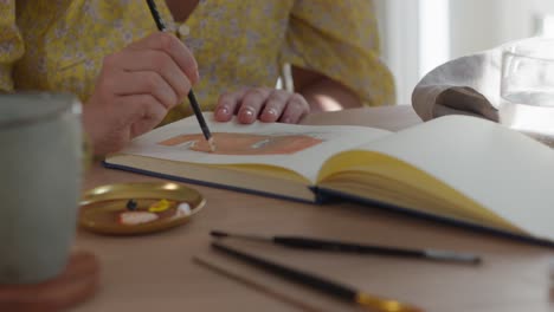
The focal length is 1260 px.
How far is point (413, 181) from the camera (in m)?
0.859
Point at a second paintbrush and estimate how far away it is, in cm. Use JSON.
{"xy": [359, 247], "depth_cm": 80.8}
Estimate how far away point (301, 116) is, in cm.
123.6
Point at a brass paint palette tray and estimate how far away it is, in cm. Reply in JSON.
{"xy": [139, 207], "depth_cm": 90.3}
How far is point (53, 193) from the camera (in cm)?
72.7
